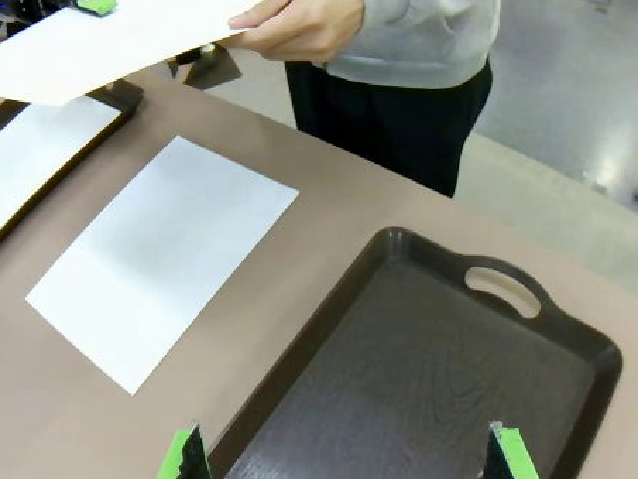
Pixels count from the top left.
Estimate depth: the spot at (222, 431).
Answer: About 45.0cm.
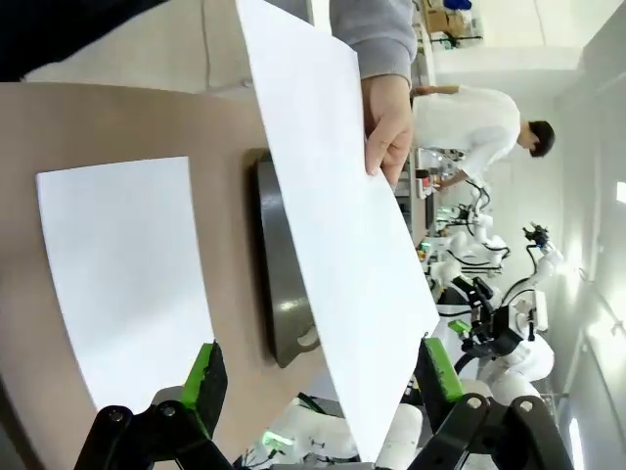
Estimate depth: the spot at (327, 123).
Answer: About 25.4cm.
